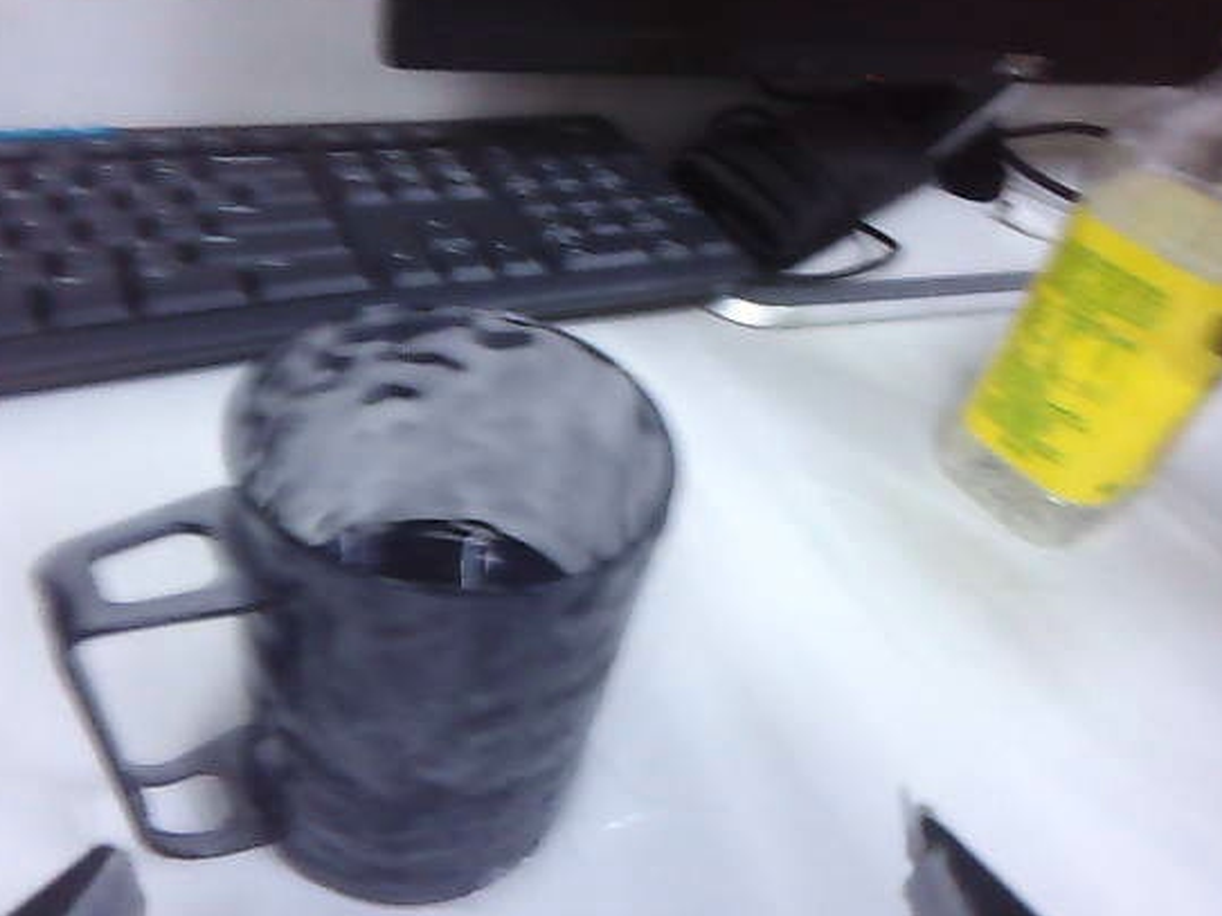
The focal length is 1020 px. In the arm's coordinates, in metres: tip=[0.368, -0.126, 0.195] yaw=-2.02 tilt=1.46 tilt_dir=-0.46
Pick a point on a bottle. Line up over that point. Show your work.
Bottle: at (1189, 239)
Spot straight below the gripper: below the picture
Error right in the picture ≈ 0.160 m
Error up in the picture ≈ 0.203 m
Picture right, in the arm's axes = (cos(yaw), sin(yaw)) = (cos(-2.02), sin(-2.02)) = (-0.434, -0.901)
Picture up, in the arm's axes = (-sin(yaw), cos(yaw)) = (0.901, -0.434)
Move = error right · picture right + error up · picture up = 0.160 · (-0.434, -0.901) + 0.203 · (0.901, -0.434) = (0.113, -0.232) m
Goal = tip + move = (0.368, -0.126) + (0.113, -0.232) = (0.481, -0.358) m
Distance to move = √(0.113² + (-0.232)²) = 0.258 m
Lined up to begin with (within 0.02 m)? 0.258 ≥ 0.02, so no
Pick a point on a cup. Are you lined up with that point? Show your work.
Cup: at (433, 530)
Spot straight below the gripper: below the picture
Error right in the picture ≈ -0.023 m
Error up in the picture ≈ 0.121 m
Picture right, in the arm's axes = (cos(yaw), sin(yaw)) = (cos(-2.02), sin(-2.02)) = (-0.434, -0.901)
Picture up, in the arm's axes = (-sin(yaw), cos(yaw)) = (0.901, -0.434)
Move = error right · picture right + error up · picture up = -0.023 · (-0.434, -0.901) + 0.121 · (0.901, -0.434) = (0.119, -0.032) m
Goal = tip + move = (0.368, -0.126) + (0.119, -0.032) = (0.487, -0.158) m
Distance to move = √(0.119² + (-0.032)²) = 0.123 m
Lined up (within 0.02 m)? 0.123 ≥ 0.02, so no
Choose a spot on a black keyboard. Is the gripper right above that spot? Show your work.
Black keyboard: at (48, 259)
Spot straight below the gripper: below the picture
Error right in the picture ≈ -0.156 m
Error up in the picture ≈ 0.231 m
Picture right, in the arm's axes = (cos(yaw), sin(yaw)) = (cos(-2.02), sin(-2.02)) = (-0.434, -0.901)
Picture up, in the arm's axes = (-sin(yaw), cos(yaw)) = (0.901, -0.434)
Move = error right · picture right + error up · picture up = -0.156 · (-0.434, -0.901) + 0.231 · (0.901, -0.434) = (0.276, 0.040) m
Goal = tip + move = (0.368, -0.126) + (0.276, 0.040) = (0.644, -0.086) m
Distance to move = √(0.276² + 0.040²) = 0.279 m
Lined up (within 0.02 m)? 0.279 ≥ 0.02, so no
